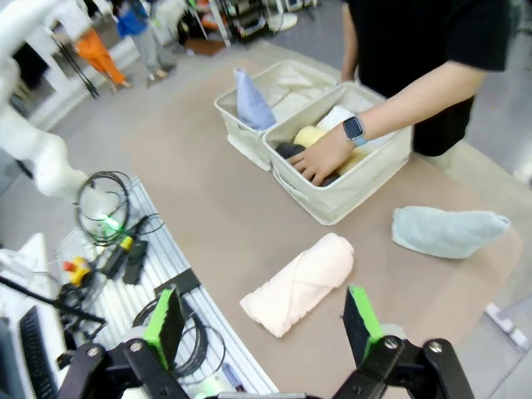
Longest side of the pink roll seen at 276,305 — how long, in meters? 0.220 meters
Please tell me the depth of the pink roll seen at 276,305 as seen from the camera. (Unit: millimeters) 511 millimeters
